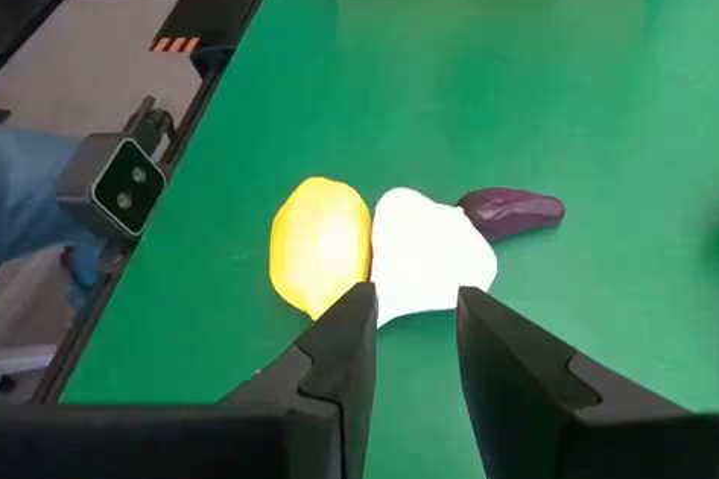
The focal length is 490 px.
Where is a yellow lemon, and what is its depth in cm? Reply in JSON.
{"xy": [319, 225], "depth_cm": 21.6}
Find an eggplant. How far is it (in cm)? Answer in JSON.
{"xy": [505, 210], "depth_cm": 24.1}
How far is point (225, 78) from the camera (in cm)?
35.0
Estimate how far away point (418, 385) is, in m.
0.219
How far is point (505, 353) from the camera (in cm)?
7.8
